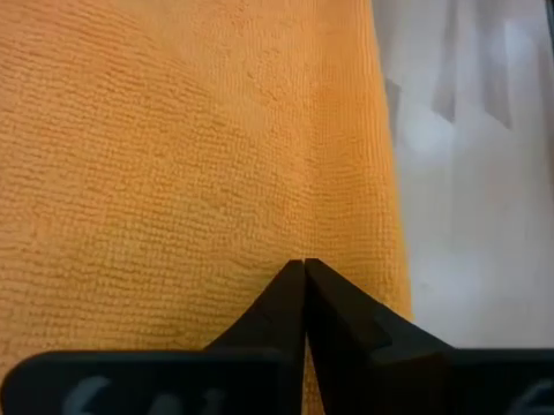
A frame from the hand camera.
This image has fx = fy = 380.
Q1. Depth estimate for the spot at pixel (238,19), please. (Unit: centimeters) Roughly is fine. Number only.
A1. 13

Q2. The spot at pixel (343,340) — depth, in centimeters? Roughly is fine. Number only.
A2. 7

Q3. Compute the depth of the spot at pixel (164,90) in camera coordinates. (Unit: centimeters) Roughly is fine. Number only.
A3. 10

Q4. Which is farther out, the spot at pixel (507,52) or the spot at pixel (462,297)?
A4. spot at pixel (507,52)

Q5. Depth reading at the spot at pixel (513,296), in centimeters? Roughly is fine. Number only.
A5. 15

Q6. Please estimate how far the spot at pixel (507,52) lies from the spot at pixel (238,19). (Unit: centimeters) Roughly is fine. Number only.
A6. 18

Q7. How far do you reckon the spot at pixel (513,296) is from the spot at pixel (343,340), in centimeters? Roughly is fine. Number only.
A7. 11

